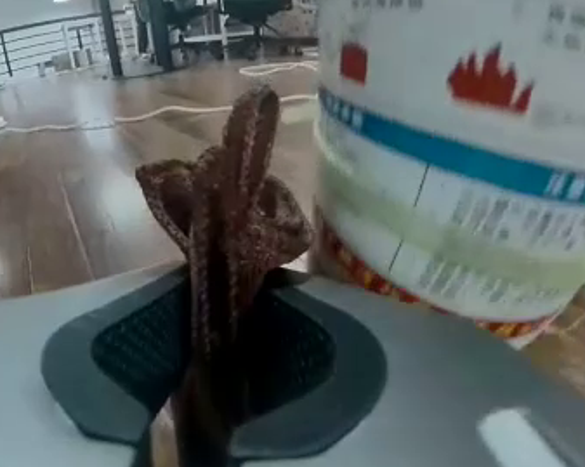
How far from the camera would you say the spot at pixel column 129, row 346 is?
Somewhere near 6.7 centimeters.
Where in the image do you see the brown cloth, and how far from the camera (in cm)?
column 231, row 198, 7.7 centimeters
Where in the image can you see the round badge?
There isn't a round badge in this view.
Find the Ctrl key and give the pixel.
This photo doesn't show any Ctrl key.
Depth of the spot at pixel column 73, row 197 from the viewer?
About 29.7 centimeters.
